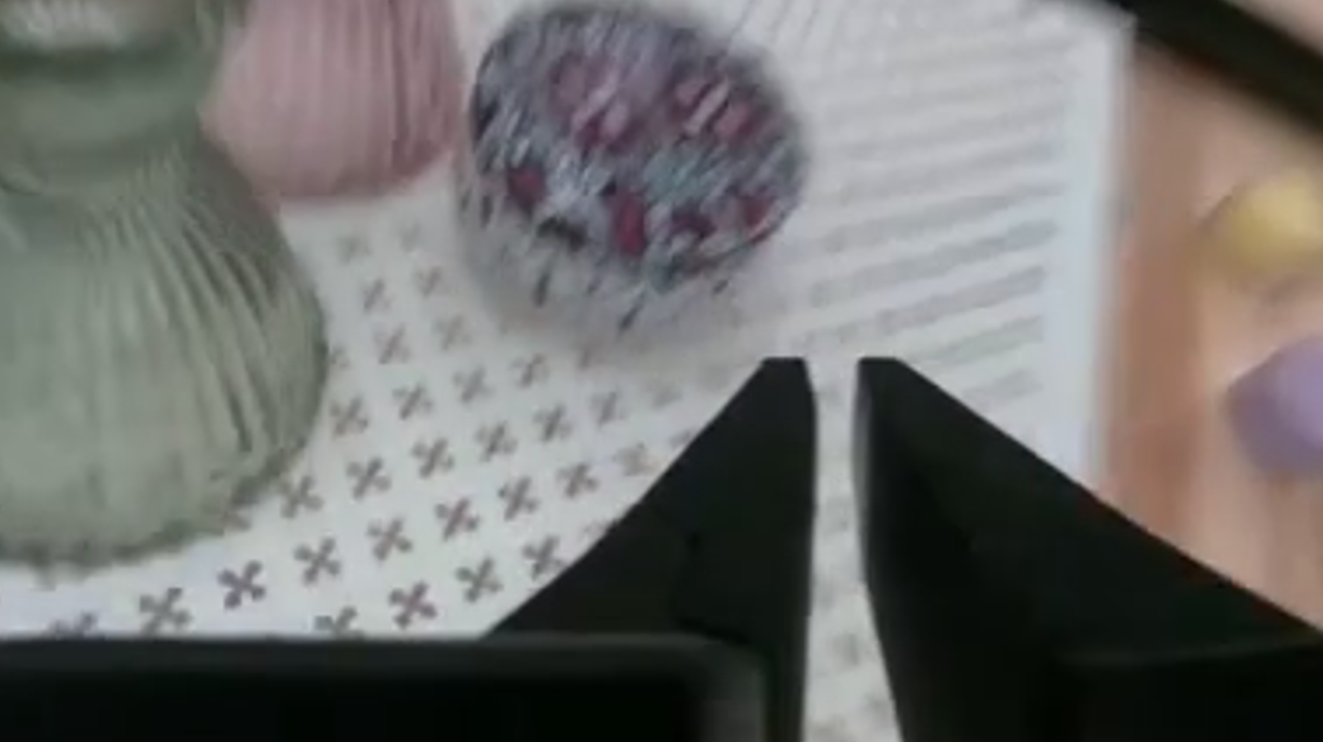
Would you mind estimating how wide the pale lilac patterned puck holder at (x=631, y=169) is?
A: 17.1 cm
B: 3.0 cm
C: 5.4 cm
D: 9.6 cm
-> C
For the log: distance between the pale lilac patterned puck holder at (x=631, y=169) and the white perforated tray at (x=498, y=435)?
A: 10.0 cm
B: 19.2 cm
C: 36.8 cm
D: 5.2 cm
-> D
